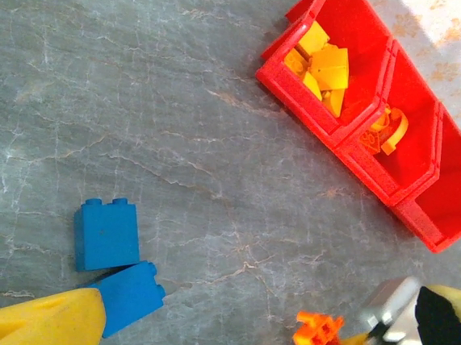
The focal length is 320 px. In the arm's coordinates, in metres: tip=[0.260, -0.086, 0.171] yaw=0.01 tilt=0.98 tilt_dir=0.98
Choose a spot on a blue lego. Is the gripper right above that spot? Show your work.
Blue lego: at (105, 228)
Where the gripper would land: (122, 294)
Error right in the picture ≈ -0.015 m
Error up in the picture ≈ 0.038 m
Picture right, in the arm's axes = (cos(yaw), sin(yaw)) = (cos(0.01), sin(0.01)) = (1.000, 0.010)
Picture up, in the arm's axes = (-sin(yaw), cos(yaw)) = (-0.010, 1.000)
Move = error right × picture right + error up × picture up = -0.015 × (1.000, 0.010) + 0.038 × (-0.010, 1.000) = (-0.015, 0.038) m
Goal = tip + move = (0.260, -0.086) + (-0.015, 0.038) = (0.245, -0.048) m
Distance to move = √((-0.015)² + 0.038²) = 0.041 m
Lined up (within 0.02 m)? 0.041 ≥ 0.02, so no
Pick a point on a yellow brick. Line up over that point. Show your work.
Yellow brick: at (328, 63)
Where the gripper would land: (122, 294)
Error right in the picture ≈ 0.190 m
Error up in the picture ≈ 0.243 m
Picture right, in the arm's axes = (cos(yaw), sin(yaw)) = (cos(0.01), sin(0.01)) = (1.000, 0.010)
Picture up, in the arm's axes = (-sin(yaw), cos(yaw)) = (-0.010, 1.000)
Move = error right × picture right + error up × picture up = 0.190 × (1.000, 0.010) + 0.243 × (-0.010, 1.000) = (0.188, 0.245) m
Goal = tip + move = (0.260, -0.086) + (0.188, 0.245) = (0.448, 0.159) m
Distance to move = √(0.188² + 0.245²) = 0.309 m
Lined up to begin with (within 0.02 m)? 0.309 ≥ 0.02, so no
